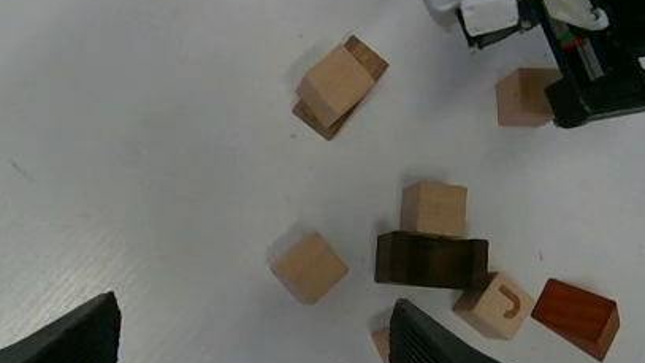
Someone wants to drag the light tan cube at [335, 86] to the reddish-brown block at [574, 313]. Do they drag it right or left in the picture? right
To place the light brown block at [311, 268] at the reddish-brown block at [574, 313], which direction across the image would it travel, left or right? right
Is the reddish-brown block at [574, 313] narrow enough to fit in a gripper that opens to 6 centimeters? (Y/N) Y
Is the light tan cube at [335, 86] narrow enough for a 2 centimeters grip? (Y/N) N
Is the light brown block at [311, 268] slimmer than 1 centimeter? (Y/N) N
